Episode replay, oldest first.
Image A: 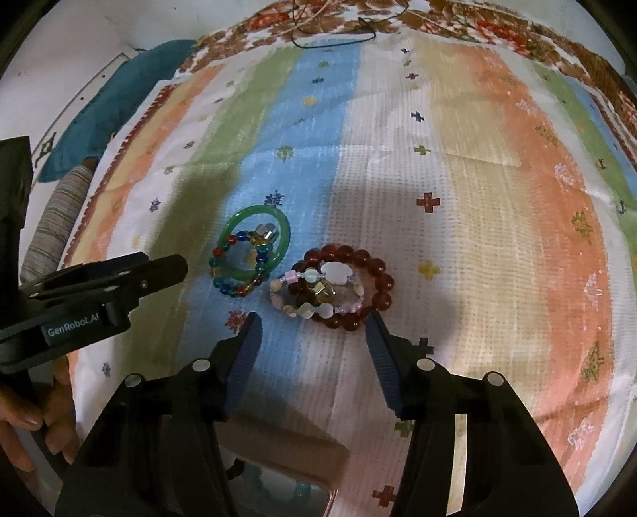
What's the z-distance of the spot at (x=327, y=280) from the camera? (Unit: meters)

0.182

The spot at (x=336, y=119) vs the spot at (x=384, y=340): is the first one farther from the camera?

Yes.

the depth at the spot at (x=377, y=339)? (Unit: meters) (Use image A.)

0.100

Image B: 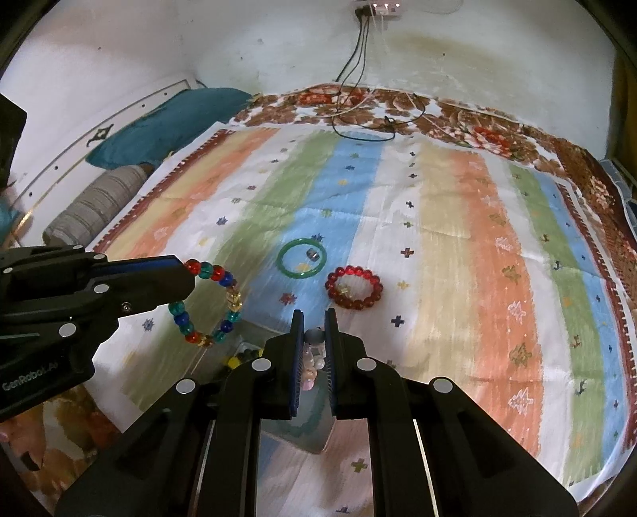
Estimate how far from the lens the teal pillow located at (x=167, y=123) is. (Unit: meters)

0.653

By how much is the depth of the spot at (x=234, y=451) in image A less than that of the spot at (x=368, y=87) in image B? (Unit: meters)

0.696

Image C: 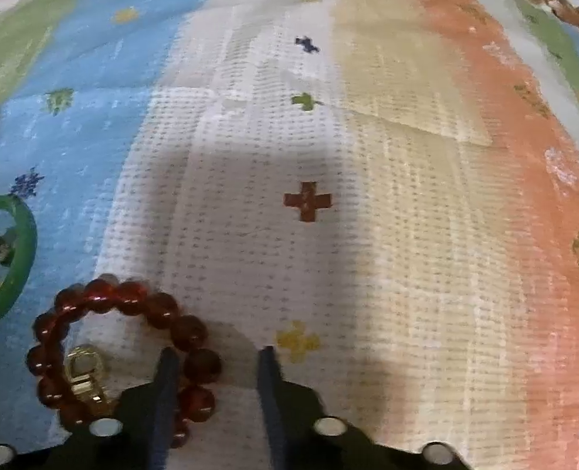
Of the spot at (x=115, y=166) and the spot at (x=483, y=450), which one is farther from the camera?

spot at (x=115, y=166)

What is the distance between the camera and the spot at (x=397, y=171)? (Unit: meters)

0.168

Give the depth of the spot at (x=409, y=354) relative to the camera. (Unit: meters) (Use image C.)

0.130

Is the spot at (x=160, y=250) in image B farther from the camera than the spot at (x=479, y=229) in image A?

Yes.

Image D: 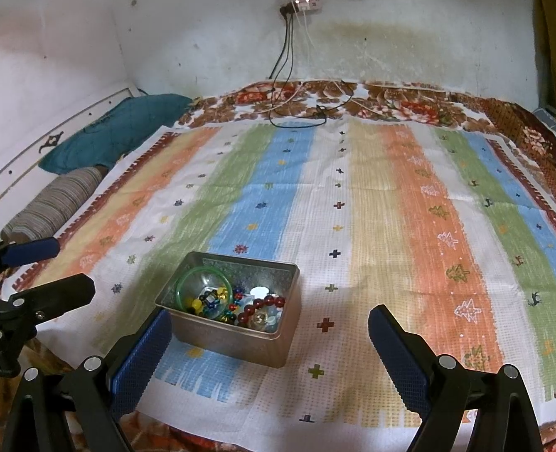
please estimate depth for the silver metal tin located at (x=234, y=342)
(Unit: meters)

0.229

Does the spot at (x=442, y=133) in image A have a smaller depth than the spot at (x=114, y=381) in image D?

No.

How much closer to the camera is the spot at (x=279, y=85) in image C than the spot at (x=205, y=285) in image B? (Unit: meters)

0.147

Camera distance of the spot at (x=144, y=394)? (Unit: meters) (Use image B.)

0.219

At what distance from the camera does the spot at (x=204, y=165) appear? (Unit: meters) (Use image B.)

0.612

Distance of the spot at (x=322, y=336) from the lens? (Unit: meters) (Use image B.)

0.114

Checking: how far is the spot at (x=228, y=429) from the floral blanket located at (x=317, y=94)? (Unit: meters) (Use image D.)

1.076

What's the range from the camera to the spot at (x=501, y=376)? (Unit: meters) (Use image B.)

0.212

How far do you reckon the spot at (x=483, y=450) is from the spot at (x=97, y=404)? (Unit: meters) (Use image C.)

0.156

